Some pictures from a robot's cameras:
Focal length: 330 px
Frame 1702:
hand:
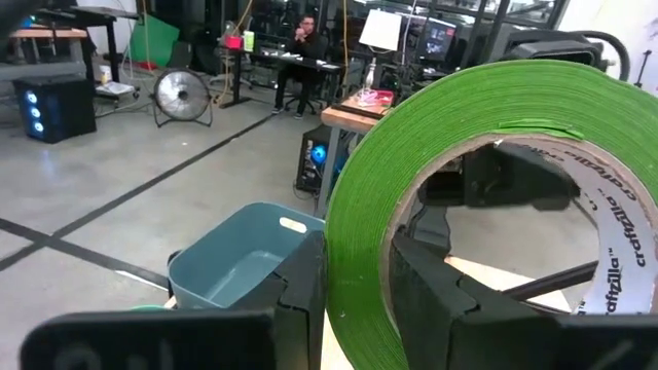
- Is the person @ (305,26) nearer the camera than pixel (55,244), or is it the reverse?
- Pixel (55,244)
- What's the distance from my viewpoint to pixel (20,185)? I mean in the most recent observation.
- About 2.14 m
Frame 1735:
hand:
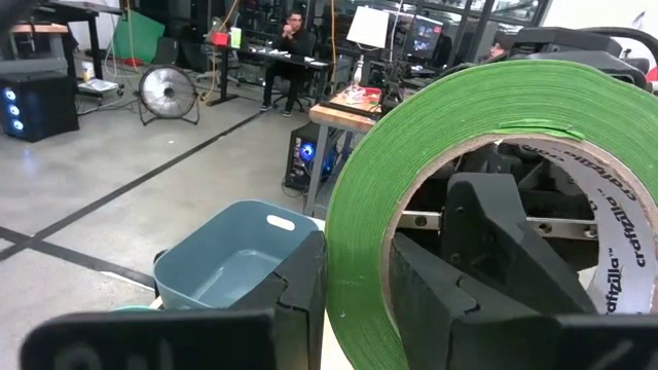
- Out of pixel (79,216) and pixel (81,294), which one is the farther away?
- Pixel (79,216)
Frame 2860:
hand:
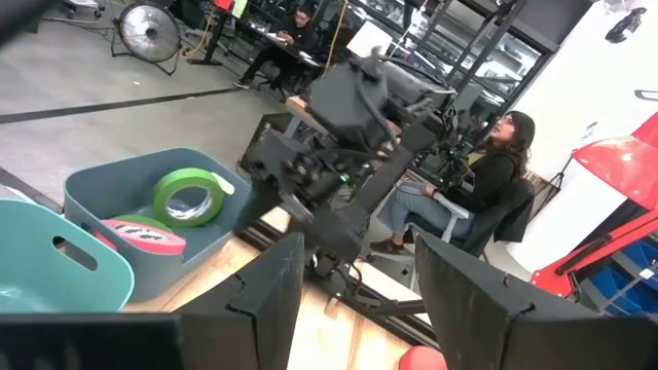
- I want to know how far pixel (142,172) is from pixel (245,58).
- About 4.40 m
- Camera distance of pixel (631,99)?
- About 3.28 m
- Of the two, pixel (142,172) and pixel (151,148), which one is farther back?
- Pixel (151,148)
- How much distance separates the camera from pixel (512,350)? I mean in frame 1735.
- About 0.05 m
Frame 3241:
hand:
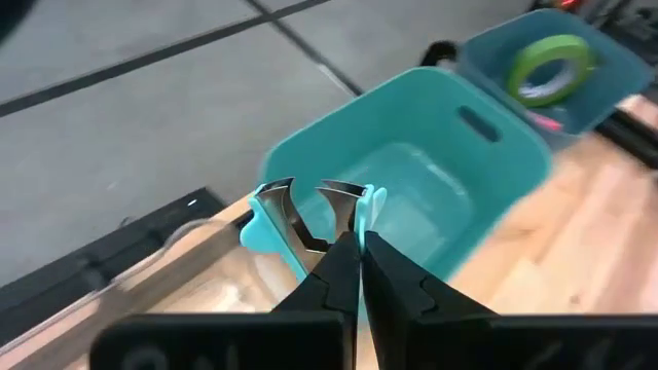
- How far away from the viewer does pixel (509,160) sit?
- About 0.38 m
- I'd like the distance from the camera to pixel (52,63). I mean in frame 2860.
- About 2.46 m
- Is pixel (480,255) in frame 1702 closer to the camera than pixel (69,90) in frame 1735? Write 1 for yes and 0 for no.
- 1
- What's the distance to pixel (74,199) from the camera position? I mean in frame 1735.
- About 2.07 m
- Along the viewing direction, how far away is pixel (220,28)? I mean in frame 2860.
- About 3.92 m
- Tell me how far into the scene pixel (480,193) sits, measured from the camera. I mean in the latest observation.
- About 0.42 m
